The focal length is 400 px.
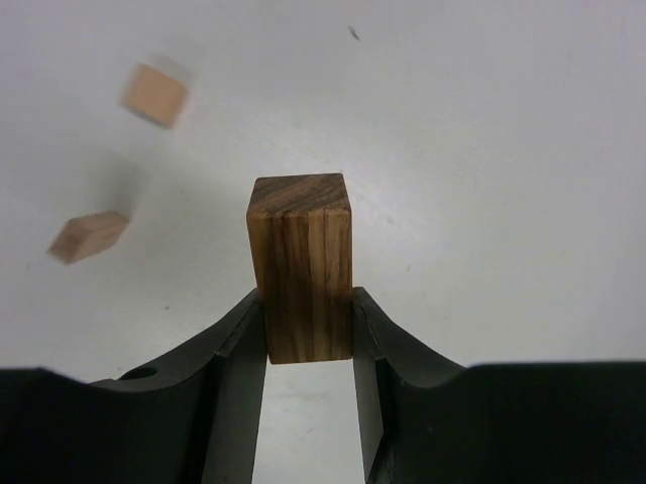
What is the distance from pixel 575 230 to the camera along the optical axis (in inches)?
14.72

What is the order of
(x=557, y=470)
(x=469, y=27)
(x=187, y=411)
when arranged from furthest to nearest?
(x=469, y=27) > (x=187, y=411) > (x=557, y=470)

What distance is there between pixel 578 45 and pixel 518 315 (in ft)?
0.812

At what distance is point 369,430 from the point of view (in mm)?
89

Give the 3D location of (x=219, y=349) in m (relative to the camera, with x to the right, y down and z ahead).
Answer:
(-0.023, 0.023, 0.088)

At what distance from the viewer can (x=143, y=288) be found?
31.4 centimetres

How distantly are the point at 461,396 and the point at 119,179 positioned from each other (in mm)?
318

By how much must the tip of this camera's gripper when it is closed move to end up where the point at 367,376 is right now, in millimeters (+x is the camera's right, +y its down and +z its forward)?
(15, 11, -58)

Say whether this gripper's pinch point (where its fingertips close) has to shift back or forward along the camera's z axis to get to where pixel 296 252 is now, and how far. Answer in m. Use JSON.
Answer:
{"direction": "back", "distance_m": 0.032}

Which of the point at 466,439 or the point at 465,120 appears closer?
the point at 466,439

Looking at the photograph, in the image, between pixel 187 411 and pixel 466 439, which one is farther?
pixel 187 411

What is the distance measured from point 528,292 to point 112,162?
37.6 centimetres

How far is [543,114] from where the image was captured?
0.351 m

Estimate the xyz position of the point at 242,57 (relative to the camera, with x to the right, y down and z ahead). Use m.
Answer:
(-0.063, -0.143, 0.302)

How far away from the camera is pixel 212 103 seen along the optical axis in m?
0.303

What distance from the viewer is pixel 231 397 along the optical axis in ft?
0.290

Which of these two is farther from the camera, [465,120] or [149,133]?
[465,120]

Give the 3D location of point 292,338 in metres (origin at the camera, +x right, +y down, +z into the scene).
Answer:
(-0.011, 0.032, 0.135)

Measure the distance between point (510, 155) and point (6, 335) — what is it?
437 millimetres

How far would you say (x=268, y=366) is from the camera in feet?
1.116

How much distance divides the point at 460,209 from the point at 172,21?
274 mm

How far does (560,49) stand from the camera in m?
0.345

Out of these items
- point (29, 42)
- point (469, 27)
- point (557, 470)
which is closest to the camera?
point (557, 470)

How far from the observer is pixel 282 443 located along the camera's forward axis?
353mm

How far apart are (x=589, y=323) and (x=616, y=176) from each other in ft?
0.472

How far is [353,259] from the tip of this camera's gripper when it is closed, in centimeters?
19.3

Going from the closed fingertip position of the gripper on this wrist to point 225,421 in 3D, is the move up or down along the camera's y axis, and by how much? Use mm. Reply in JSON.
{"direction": "down", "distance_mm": 18}
